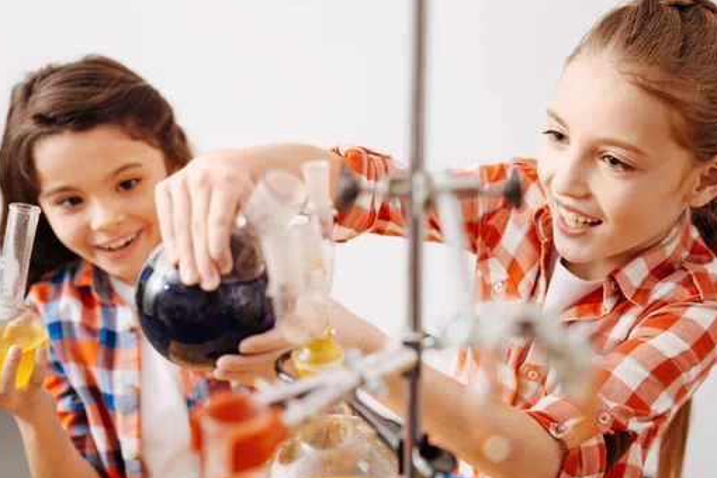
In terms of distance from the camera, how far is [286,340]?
48 centimetres

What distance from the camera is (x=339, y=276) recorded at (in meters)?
1.98

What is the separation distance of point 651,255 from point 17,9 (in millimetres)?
1891

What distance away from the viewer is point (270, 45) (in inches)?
75.1

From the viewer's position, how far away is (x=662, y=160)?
80 centimetres

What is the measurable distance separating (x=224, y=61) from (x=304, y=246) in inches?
64.2

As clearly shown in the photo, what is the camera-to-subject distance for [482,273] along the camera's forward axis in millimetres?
1007

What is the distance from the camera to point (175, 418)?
112 centimetres

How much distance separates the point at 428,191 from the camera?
354 mm

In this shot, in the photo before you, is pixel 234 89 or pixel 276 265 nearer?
pixel 276 265

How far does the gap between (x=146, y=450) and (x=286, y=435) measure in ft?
2.80

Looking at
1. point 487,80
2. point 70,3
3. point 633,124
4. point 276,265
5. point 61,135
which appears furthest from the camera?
point 70,3

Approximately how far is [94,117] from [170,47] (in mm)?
983

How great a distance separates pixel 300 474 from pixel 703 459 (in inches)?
62.2

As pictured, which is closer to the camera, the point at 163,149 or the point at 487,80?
the point at 163,149

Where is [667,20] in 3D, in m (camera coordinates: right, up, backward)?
(0.31, 0.22, -0.82)

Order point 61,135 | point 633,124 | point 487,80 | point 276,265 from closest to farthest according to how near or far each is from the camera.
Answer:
point 276,265, point 633,124, point 61,135, point 487,80

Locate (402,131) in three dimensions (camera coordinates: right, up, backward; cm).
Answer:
(10, 25, -184)

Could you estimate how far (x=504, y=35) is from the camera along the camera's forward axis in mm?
1685

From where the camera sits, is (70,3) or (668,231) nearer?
(668,231)

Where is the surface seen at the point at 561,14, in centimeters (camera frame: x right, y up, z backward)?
(41, 45, -163)

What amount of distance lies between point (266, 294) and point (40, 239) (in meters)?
0.85

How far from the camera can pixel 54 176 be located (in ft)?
3.53
